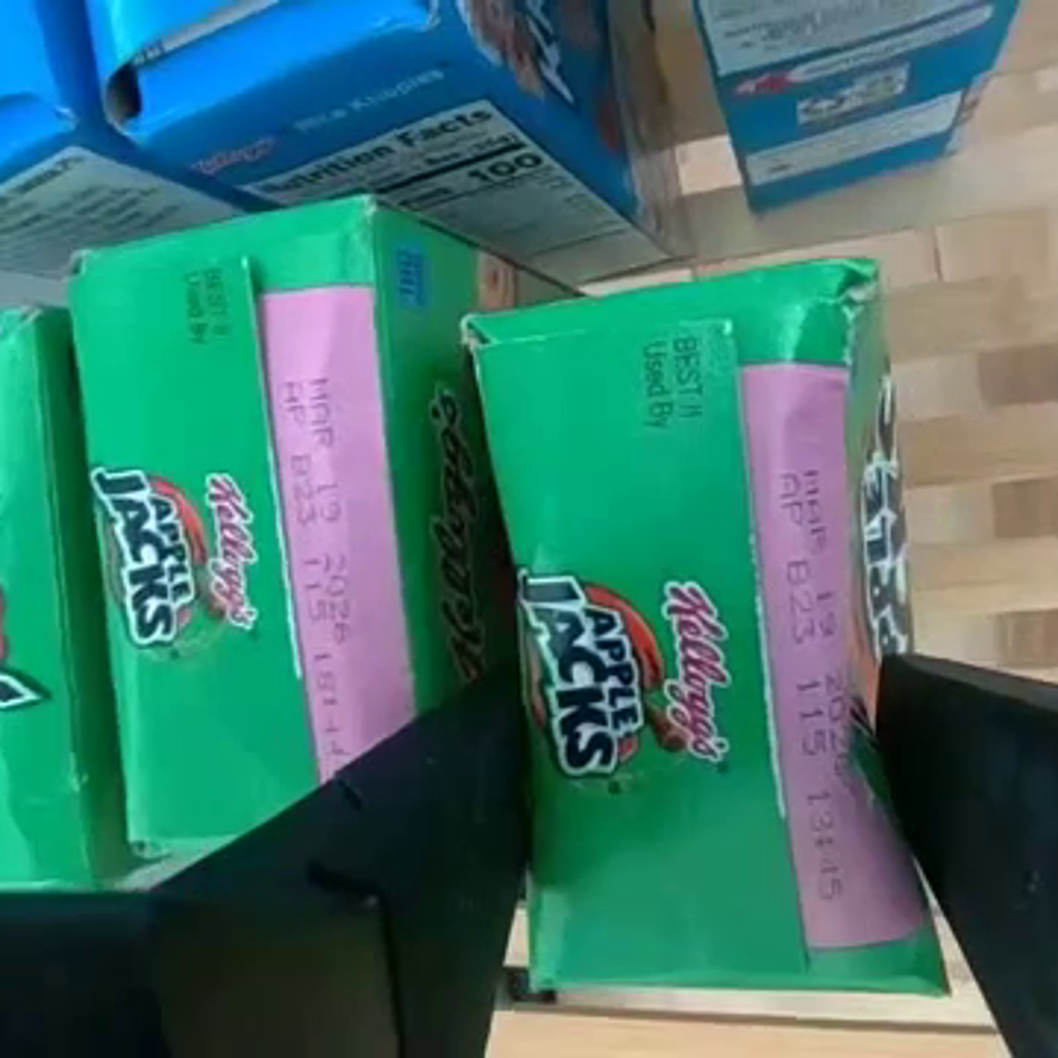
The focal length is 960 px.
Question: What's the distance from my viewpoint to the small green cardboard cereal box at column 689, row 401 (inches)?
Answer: 3.5 in

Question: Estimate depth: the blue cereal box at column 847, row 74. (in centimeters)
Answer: 12.8 cm

